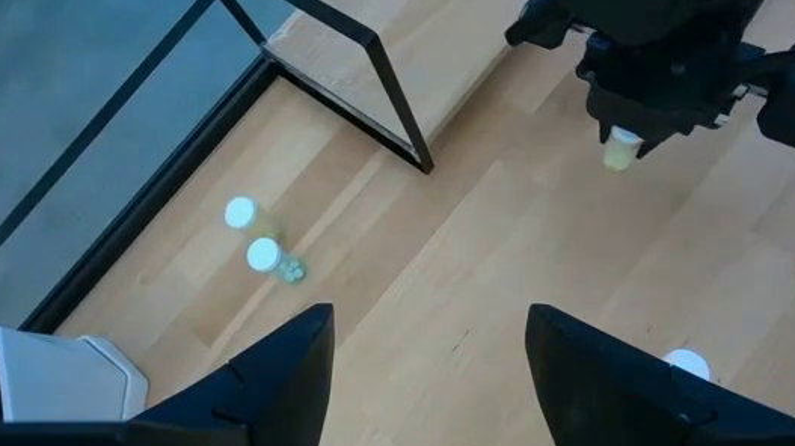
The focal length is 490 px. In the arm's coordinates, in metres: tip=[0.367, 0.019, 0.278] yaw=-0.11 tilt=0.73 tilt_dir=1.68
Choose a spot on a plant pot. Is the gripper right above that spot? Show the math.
Plant pot: at (26, 372)
Spot straight below the gripper: (472, 401)
Offset right in the picture ~ -0.299 m
Offset up in the picture ~ 0.016 m
Picture right, in the arm's axes = (cos(yaw), sin(yaw)) = (cos(-0.11), sin(-0.11)) = (0.994, -0.110)
Picture up, in the arm's axes = (-sin(yaw), cos(yaw)) = (0.110, 0.994)
Move = offset right * picture right + offset up * picture up = -0.299 * (0.994, -0.110) + 0.016 * (0.110, 0.994) = (-0.295, 0.049) m
New position = tip + move = (0.367, 0.019) + (-0.295, 0.049) = (0.072, 0.068) m
Length of the move = sqrt((-0.295)**2 + 0.049**2) = 0.299 m
Lined up (within 0.02 m)? 0.299 >= 0.02, so no
